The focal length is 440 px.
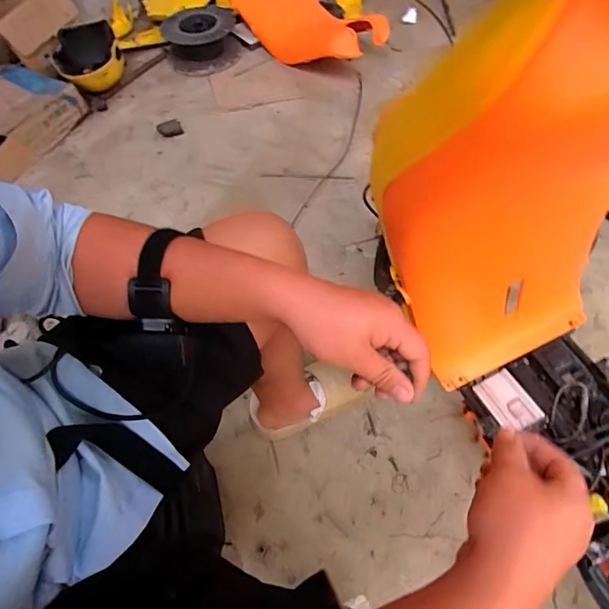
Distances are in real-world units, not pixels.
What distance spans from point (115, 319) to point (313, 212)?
2.904 feet

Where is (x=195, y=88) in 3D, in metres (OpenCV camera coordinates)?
(-0.377, -0.743, 1.508)

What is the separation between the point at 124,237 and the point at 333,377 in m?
0.606

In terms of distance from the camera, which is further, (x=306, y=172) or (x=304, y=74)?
(x=304, y=74)

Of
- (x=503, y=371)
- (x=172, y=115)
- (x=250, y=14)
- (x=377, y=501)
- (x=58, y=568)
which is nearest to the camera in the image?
(x=58, y=568)

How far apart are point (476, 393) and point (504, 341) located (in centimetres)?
11.5

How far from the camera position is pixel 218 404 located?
0.533 metres

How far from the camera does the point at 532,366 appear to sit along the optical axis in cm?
79.5

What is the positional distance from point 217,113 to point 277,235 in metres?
1.115

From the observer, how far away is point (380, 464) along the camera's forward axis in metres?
0.904

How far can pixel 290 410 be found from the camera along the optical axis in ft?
2.705

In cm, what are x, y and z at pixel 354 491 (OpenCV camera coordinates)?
(10.2, 37.7, 88.3)

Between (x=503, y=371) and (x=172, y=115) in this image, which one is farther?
(x=172, y=115)

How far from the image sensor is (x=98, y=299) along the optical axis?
1.319 ft

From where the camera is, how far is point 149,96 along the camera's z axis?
1.507m

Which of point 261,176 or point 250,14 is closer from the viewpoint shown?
point 261,176

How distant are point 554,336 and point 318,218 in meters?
0.694

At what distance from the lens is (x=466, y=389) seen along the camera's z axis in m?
0.804

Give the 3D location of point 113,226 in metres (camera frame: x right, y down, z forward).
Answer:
(-0.169, -0.069, 0.388)

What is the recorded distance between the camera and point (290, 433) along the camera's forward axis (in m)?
0.933

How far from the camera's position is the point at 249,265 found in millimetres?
373

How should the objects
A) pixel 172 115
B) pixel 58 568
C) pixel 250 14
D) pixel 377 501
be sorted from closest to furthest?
pixel 58 568 → pixel 377 501 → pixel 172 115 → pixel 250 14

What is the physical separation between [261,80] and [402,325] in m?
1.428
